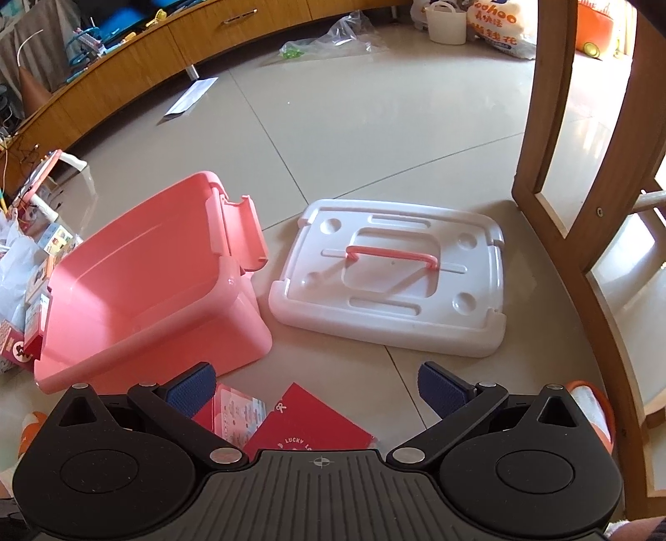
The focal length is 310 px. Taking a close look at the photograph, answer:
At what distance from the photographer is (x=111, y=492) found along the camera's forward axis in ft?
0.126

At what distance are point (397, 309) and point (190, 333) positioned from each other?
21.6cm

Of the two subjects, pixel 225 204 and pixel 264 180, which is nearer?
pixel 225 204

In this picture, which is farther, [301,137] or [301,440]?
[301,137]

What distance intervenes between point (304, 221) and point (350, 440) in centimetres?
31.5

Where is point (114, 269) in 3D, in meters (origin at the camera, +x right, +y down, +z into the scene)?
(-0.279, -0.030, 0.363)

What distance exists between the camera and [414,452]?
0.058m

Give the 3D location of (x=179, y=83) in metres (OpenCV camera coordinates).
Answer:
(-0.635, -0.959, 1.103)

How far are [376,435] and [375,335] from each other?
10.9 cm

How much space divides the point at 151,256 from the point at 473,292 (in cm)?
40.5

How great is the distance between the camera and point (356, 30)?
0.882 m

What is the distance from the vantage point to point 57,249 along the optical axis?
0.539 metres

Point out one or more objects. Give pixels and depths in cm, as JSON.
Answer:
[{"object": "red box", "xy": [316, 424], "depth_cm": 20.5}, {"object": "wooden chair leg", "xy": [541, 104], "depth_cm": 23.7}]

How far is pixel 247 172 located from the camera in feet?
1.853

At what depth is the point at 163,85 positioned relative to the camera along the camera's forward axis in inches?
46.10

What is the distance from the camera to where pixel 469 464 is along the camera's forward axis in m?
0.051

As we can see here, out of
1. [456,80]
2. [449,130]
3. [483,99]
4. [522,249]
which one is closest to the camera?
[522,249]

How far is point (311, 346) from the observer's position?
1.172 feet
